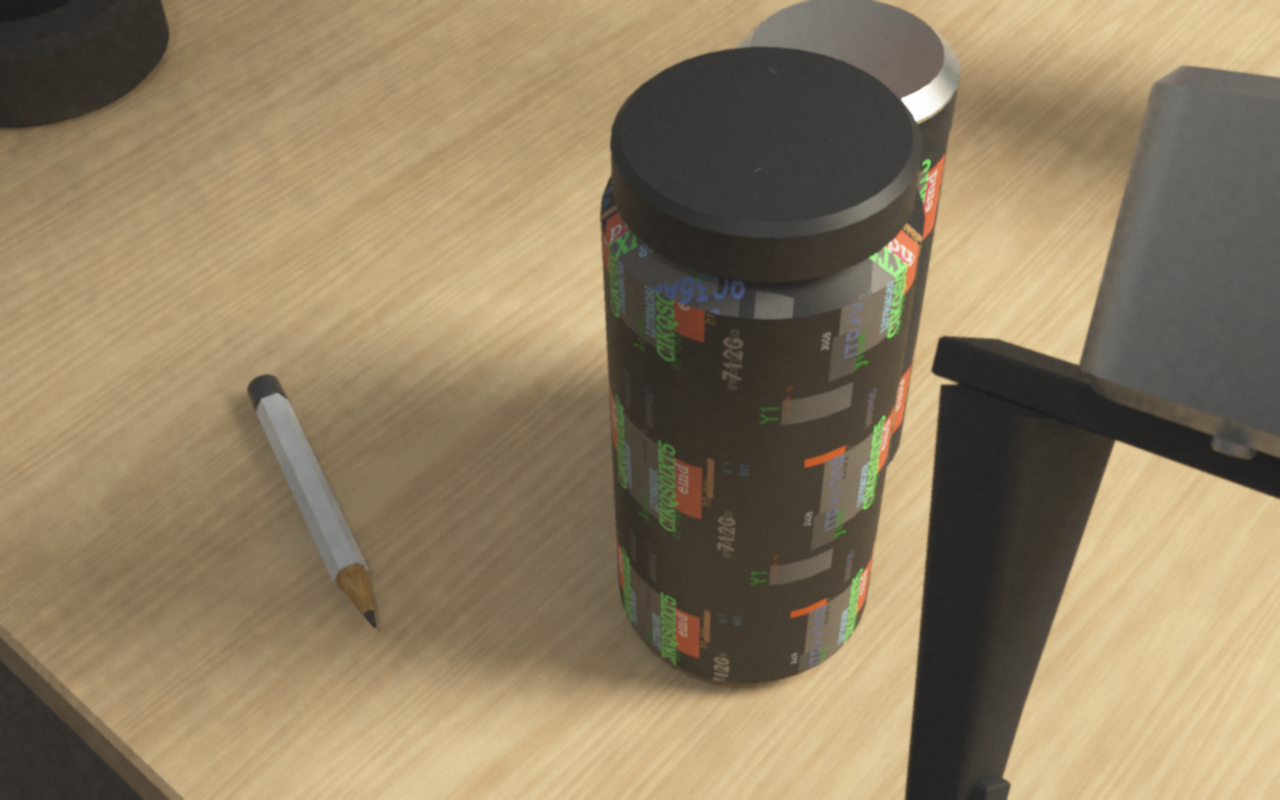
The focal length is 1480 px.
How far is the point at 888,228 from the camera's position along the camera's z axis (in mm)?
284

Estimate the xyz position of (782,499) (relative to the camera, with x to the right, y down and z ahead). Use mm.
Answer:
(31, 22, 324)

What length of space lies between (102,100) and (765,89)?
34.7 centimetres

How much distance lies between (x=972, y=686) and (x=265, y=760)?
0.22 metres

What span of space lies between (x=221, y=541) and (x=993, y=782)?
10.47 inches

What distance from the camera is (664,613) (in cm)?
36.7

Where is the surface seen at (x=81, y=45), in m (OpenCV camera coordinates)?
(-0.204, -0.129, 0.540)

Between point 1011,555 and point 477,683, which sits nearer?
point 1011,555

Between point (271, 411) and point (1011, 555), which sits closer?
point (1011, 555)

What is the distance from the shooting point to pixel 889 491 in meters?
0.43

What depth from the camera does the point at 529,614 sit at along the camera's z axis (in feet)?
1.31

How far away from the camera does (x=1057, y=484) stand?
205 mm

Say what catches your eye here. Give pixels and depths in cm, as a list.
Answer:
- jar [755, 350]: 29.0 cm

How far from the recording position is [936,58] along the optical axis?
34.1 centimetres

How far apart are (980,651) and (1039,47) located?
16.73 inches

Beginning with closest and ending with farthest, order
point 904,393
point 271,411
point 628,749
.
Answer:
point 628,749
point 904,393
point 271,411

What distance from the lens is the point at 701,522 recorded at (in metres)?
0.33

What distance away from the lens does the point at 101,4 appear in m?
0.55
